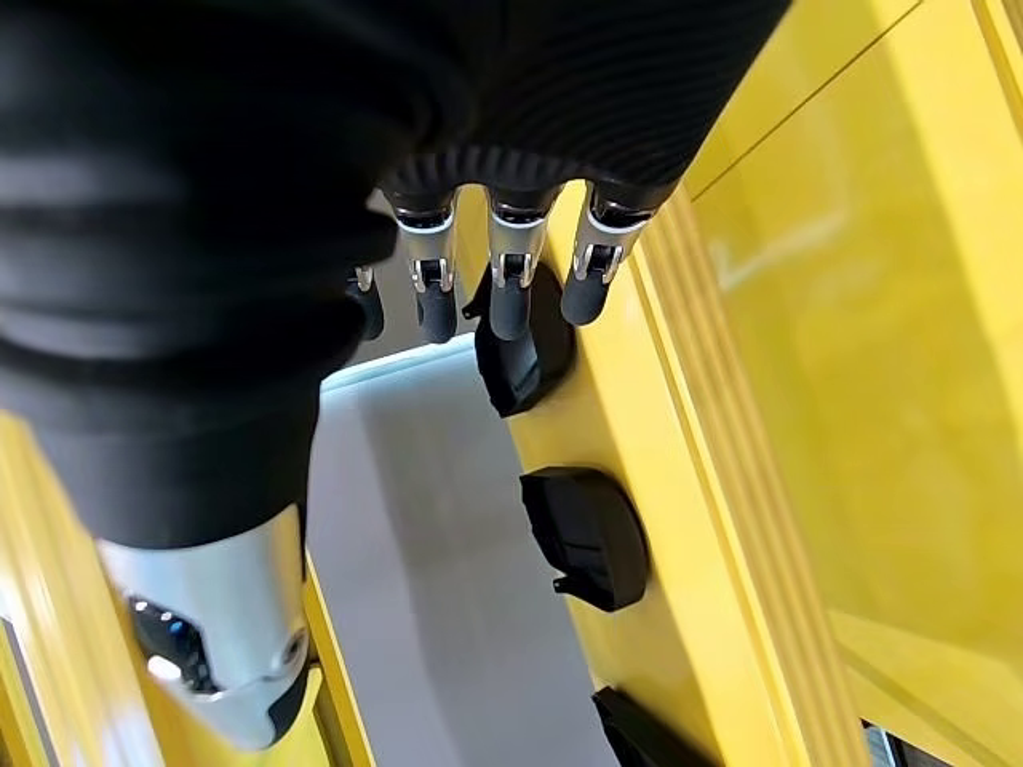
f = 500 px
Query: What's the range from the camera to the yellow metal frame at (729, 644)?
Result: 351 millimetres
